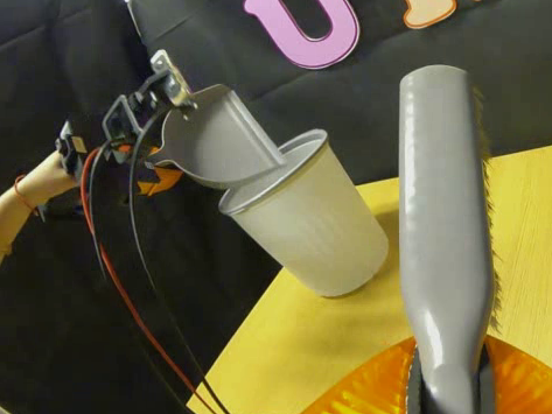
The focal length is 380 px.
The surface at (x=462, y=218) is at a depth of 0.11 metres.
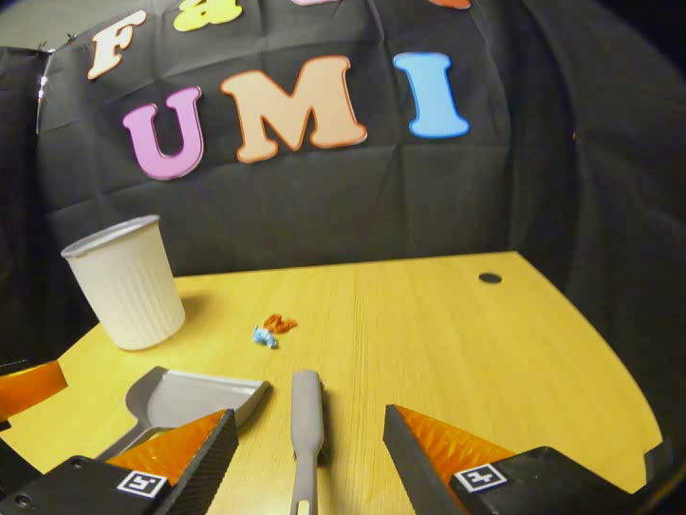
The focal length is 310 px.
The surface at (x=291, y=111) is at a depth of 0.74 metres.
